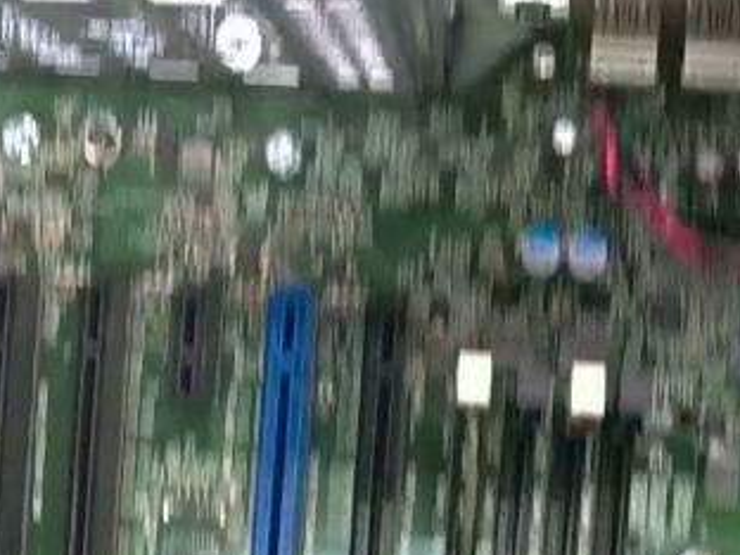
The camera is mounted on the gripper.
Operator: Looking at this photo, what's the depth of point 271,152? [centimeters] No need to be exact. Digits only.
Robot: 20
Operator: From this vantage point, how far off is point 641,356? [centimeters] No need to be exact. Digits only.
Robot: 19
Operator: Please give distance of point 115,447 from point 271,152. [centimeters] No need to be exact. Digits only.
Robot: 7
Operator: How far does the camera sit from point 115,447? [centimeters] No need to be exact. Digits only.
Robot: 20
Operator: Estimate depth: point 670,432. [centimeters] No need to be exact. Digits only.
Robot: 19
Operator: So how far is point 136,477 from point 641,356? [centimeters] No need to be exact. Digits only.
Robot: 11
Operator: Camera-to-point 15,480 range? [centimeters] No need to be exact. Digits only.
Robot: 21
